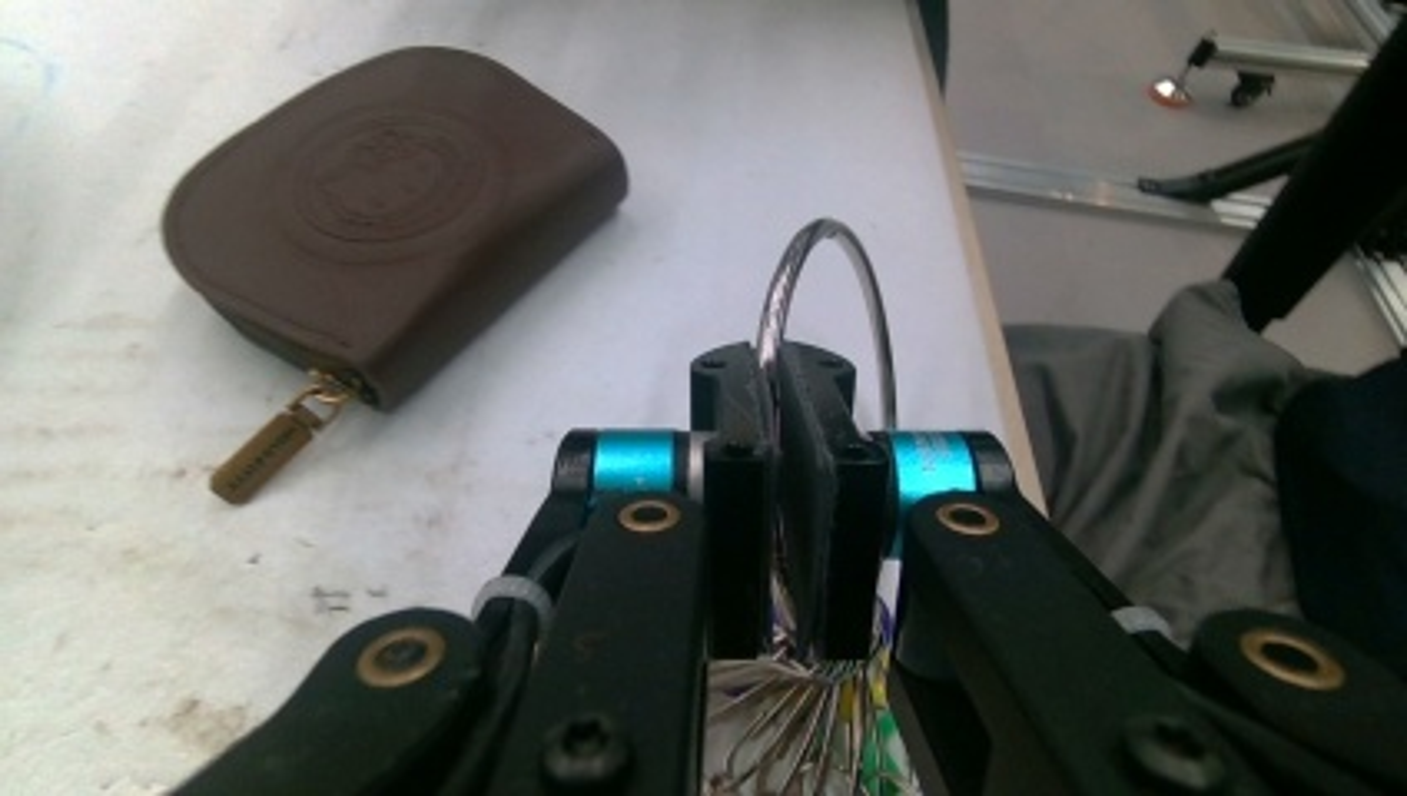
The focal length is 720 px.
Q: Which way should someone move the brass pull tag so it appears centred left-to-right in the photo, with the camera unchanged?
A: Right
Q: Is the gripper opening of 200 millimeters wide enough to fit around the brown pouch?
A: Yes
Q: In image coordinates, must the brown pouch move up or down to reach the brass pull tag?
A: Down
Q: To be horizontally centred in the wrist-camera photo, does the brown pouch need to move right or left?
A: Right
